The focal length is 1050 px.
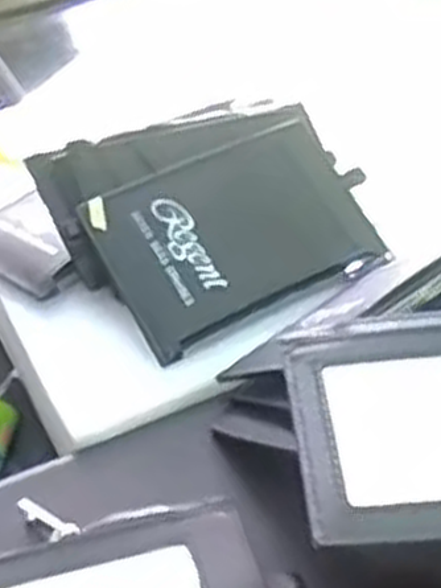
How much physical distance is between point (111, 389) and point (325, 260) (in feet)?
0.325

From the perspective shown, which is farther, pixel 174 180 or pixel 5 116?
pixel 5 116

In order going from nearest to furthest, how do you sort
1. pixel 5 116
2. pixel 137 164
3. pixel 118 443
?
pixel 118 443 < pixel 137 164 < pixel 5 116

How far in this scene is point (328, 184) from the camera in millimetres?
441

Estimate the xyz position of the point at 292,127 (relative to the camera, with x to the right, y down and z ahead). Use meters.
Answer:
(0.031, -0.072, 0.450)

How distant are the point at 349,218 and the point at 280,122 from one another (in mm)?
55

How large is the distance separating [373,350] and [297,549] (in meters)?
0.070

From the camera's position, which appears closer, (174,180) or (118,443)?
(118,443)

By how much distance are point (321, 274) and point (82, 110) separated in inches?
9.47

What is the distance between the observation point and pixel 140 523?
336 mm

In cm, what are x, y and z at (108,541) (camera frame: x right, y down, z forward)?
(-3.5, 7.6, 33.0)

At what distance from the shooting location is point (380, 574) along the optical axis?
328mm

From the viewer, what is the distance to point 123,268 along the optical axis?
41.2cm

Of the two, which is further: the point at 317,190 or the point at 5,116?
the point at 5,116

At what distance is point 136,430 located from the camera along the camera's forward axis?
0.385m

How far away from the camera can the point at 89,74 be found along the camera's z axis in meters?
0.600

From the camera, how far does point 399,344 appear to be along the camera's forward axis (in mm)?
307

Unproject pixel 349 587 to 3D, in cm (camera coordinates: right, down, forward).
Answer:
(3.9, 8.9, 32.8)

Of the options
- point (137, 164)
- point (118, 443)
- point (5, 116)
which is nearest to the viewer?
point (118, 443)

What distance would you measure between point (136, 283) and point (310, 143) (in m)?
0.101

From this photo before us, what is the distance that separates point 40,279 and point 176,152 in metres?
0.077

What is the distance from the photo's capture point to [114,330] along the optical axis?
0.411m

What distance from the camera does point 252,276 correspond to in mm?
413
